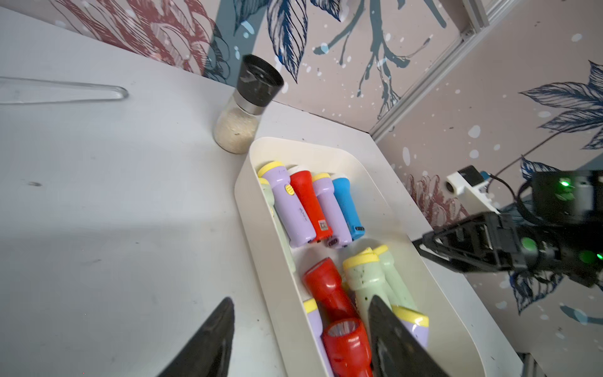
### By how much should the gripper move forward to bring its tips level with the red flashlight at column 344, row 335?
7.2 cm in the pointing direction.

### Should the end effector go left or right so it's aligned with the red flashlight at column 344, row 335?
Right, that's it.

